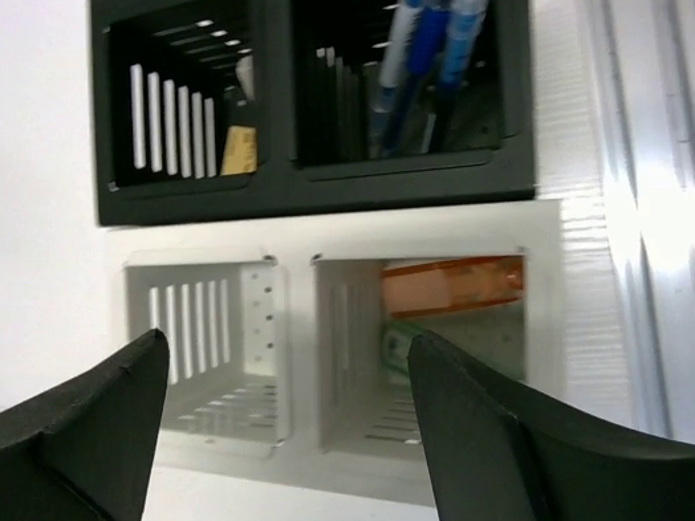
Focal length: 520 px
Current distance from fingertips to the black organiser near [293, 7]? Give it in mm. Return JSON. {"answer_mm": 133}
